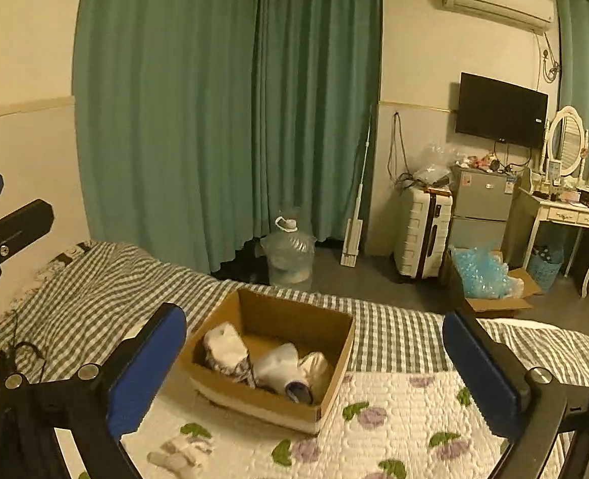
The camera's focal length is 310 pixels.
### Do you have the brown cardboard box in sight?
Yes.

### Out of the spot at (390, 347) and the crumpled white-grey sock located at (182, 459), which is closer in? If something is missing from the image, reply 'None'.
The crumpled white-grey sock located at (182, 459).

